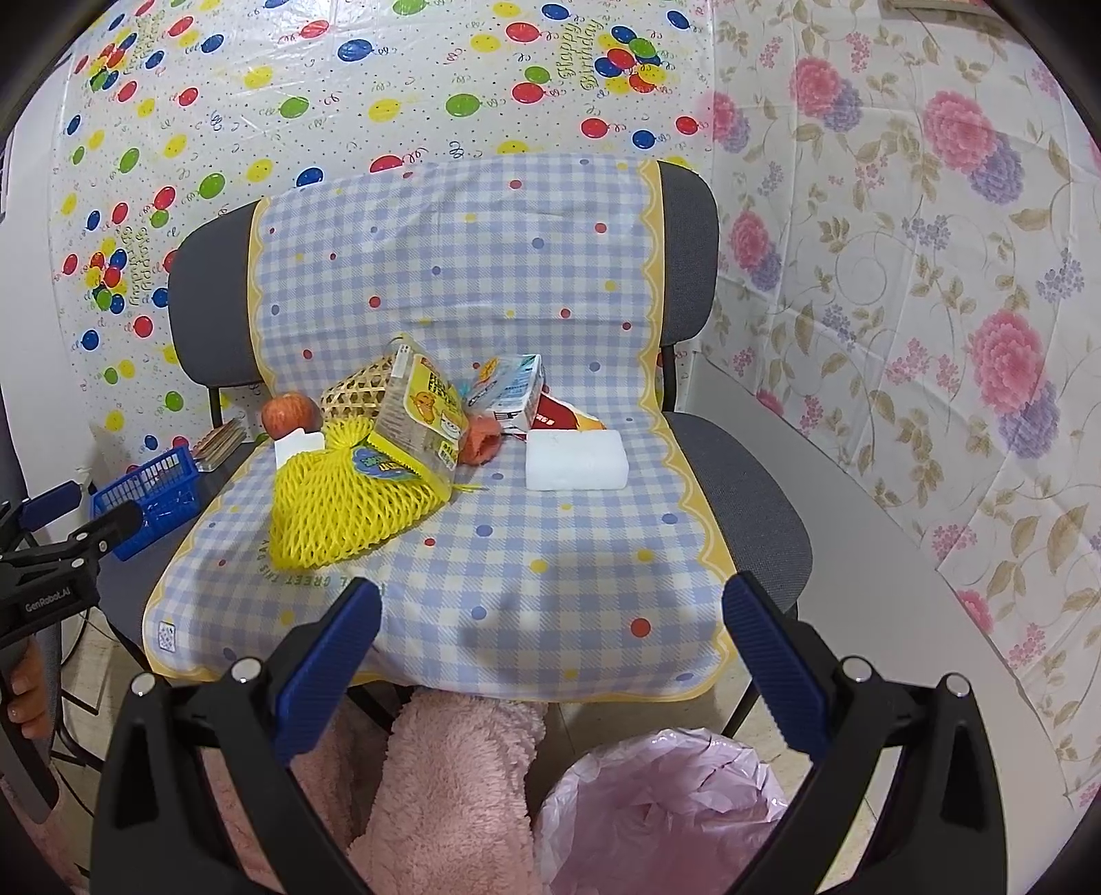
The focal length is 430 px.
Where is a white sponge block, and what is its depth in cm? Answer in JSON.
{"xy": [563, 458], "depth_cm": 41.8}
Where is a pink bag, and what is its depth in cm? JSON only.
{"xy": [663, 812], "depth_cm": 41.8}
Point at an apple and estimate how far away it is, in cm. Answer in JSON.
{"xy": [288, 412], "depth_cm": 50.1}
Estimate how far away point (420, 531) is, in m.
0.363
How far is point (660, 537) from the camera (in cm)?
36.6
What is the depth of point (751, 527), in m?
0.367
